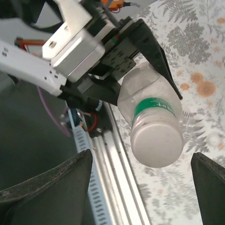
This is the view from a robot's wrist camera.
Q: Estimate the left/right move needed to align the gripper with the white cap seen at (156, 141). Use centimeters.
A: Right by 1.1 cm
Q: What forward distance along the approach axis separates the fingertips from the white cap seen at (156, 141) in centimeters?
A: Approximately 1.2 cm
